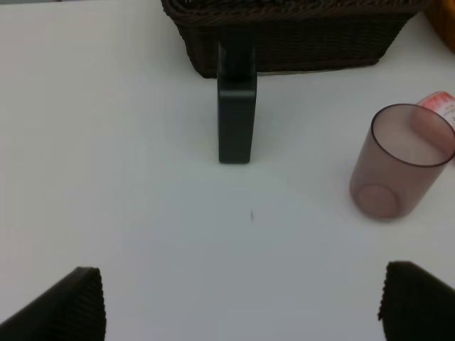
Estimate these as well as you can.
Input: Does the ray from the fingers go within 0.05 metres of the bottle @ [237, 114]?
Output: yes
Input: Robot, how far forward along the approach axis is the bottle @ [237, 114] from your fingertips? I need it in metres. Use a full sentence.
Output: The fingertips would draw even with the bottle @ [237, 114] after a forward move of 0.269 metres.
